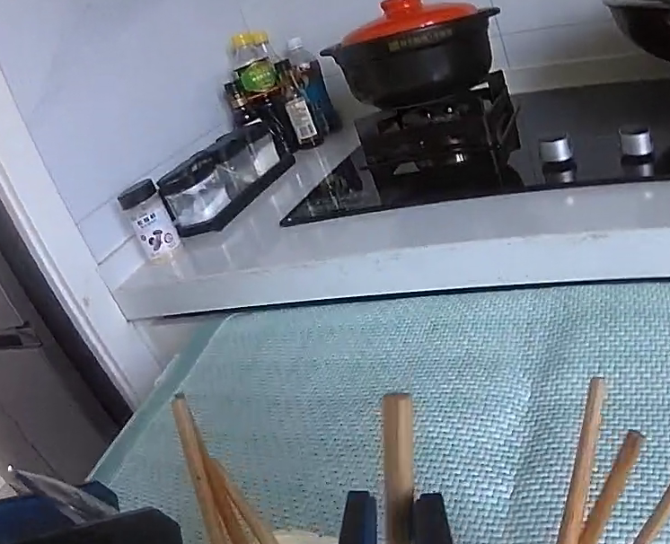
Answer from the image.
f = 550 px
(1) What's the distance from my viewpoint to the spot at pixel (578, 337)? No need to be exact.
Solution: roughly 16 inches
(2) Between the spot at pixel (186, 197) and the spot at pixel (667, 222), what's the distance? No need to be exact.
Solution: roughly 24 inches
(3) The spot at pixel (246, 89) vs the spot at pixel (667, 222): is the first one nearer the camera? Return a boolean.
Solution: false
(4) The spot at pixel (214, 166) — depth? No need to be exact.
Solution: roughly 32 inches
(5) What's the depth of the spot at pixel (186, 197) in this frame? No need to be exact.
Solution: roughly 30 inches
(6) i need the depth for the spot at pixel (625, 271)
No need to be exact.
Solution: roughly 17 inches
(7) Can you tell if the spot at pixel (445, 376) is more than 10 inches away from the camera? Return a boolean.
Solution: true
